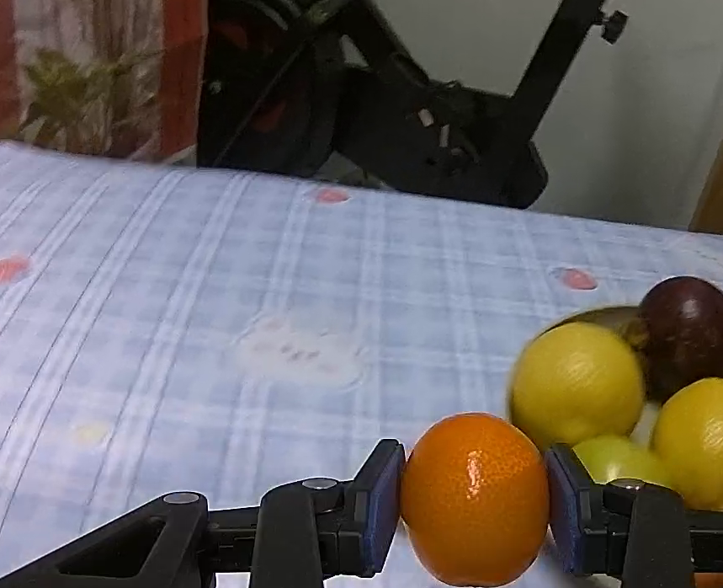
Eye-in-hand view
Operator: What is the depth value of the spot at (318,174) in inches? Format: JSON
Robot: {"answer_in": 48.4}
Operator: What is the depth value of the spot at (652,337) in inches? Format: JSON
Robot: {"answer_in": 10.5}
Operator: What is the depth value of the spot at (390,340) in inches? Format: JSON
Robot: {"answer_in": 12.3}
